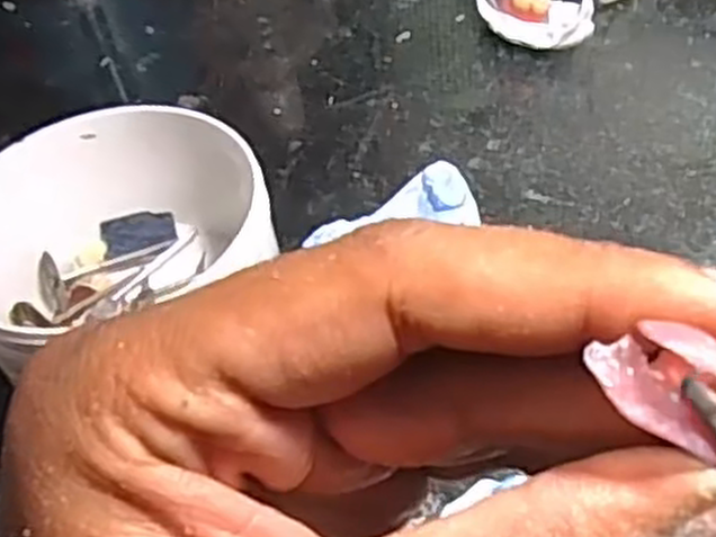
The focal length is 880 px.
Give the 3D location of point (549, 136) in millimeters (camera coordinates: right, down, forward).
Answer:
(83, -56, 367)

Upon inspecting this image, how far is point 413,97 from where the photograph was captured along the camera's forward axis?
1.289ft

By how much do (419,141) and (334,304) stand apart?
0.269 m

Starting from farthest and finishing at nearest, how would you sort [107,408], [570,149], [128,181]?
[570,149] → [128,181] → [107,408]

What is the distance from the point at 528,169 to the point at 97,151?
0.161 meters

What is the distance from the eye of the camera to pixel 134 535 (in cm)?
11.8

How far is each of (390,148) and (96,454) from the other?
270 mm

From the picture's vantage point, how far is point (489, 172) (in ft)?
1.170

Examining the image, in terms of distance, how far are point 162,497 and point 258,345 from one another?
0.071ft

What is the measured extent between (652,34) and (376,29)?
0.445ft

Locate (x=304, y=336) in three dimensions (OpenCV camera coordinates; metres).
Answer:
(-0.006, 0.008, 0.114)

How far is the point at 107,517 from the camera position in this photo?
0.388 feet

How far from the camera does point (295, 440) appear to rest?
0.125 meters

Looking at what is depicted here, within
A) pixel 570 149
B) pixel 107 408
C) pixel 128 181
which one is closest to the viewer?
pixel 107 408

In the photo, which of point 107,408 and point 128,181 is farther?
point 128,181

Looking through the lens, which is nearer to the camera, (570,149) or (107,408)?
(107,408)

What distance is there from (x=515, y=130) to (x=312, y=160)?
0.087 metres

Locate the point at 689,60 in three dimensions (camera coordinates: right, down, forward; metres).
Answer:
(0.156, -0.097, 0.389)

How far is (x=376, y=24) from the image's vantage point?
0.431 metres

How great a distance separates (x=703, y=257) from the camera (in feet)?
1.037

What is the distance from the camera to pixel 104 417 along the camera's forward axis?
11.8 cm

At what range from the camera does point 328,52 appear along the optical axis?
41.9cm
